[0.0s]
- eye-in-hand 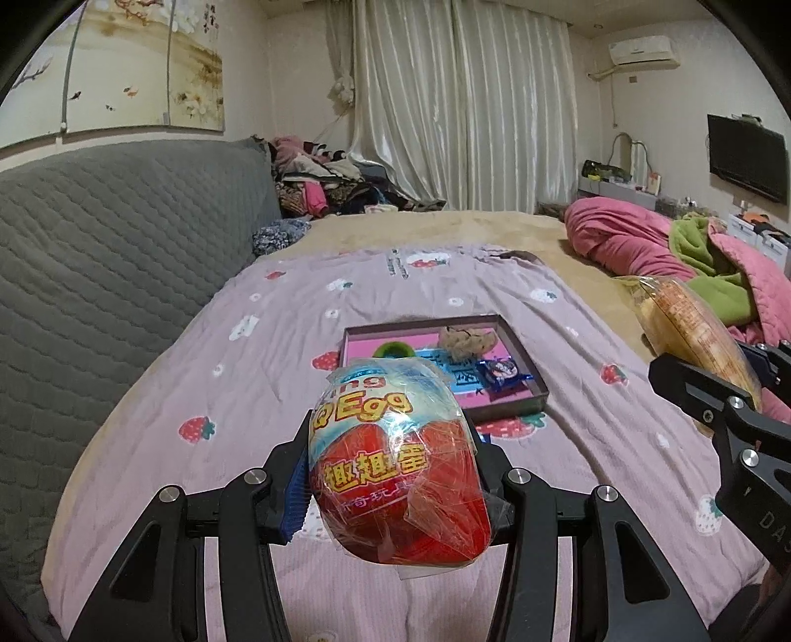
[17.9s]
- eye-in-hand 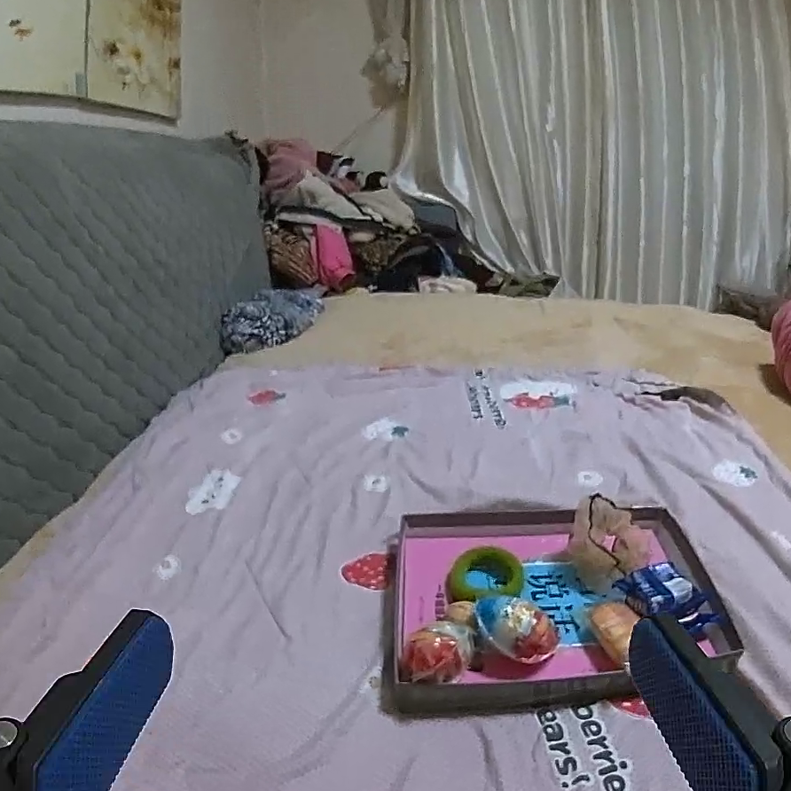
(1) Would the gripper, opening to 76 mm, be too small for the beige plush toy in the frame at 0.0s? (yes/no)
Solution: No.
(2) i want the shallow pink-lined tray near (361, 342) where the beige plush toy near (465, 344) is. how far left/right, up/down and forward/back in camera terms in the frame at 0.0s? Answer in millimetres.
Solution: right: 176, then down: 3, then back: 86
